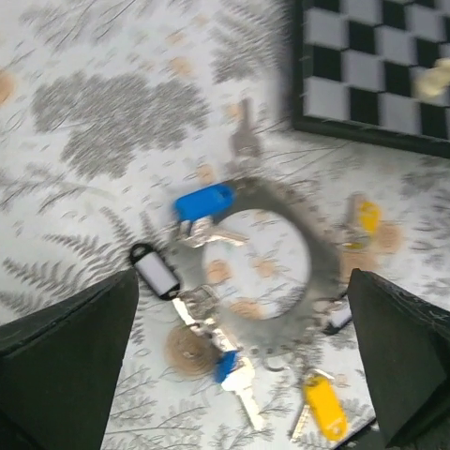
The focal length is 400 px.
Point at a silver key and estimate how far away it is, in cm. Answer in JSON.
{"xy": [237, 383], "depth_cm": 27.9}
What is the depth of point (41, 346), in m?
0.082
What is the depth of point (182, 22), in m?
0.346
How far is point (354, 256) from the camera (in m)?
0.338
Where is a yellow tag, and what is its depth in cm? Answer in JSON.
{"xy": [328, 414], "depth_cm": 29.6}
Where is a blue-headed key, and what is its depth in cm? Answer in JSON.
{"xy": [210, 201], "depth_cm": 30.1}
